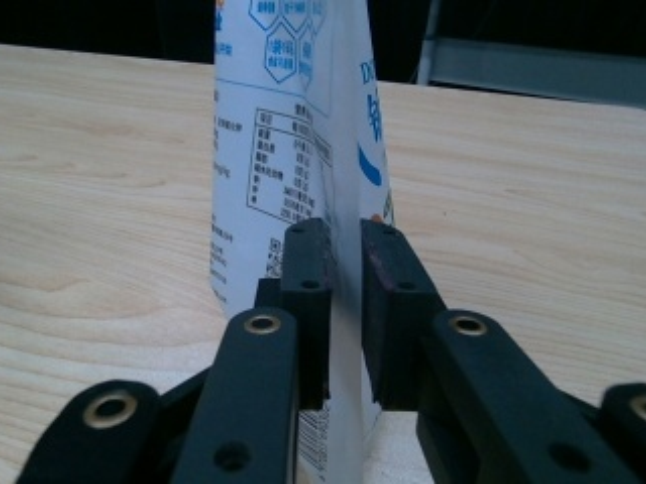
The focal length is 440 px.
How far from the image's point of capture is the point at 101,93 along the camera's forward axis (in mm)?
428

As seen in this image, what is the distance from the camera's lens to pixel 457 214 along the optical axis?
266mm

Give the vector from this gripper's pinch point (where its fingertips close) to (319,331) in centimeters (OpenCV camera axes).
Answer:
(-0.5, 0.9, -3.5)

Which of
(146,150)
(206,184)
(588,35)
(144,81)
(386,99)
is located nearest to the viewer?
(206,184)

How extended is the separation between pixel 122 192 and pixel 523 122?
31.6 centimetres

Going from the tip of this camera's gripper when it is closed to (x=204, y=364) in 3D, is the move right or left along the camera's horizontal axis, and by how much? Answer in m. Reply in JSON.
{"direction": "left", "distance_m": 0.054}

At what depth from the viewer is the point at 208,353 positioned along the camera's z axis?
187 mm

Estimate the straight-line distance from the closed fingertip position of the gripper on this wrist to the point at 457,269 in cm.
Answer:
13.4

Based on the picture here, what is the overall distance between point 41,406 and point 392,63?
1.644 metres

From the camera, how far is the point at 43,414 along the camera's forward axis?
16.4 cm

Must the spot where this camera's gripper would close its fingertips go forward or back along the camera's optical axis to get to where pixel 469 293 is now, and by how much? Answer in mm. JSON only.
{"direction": "forward", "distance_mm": 103}

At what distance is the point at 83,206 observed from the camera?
0.274m

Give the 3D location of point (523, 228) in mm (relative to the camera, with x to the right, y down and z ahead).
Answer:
(115, -8, 256)

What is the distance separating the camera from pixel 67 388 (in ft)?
0.569

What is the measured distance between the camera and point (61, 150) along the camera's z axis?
33.5cm

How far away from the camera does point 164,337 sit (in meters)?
0.193

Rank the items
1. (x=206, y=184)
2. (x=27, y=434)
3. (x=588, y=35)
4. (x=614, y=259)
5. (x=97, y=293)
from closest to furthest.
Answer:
(x=27, y=434) < (x=97, y=293) < (x=614, y=259) < (x=206, y=184) < (x=588, y=35)

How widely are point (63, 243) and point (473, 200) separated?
0.808 ft

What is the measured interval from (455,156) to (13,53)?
56.3 centimetres

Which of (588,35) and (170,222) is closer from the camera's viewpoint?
(170,222)

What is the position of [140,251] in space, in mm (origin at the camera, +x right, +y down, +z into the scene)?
(-102, 5, 240)

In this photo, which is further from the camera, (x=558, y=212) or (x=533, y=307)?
(x=558, y=212)

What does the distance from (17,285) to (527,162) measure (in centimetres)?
32.7

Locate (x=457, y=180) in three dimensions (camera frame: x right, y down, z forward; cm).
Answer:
(8.9, -4.1, 29.7)

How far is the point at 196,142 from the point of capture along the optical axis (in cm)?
34.4

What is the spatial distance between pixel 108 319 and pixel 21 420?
0.174 feet
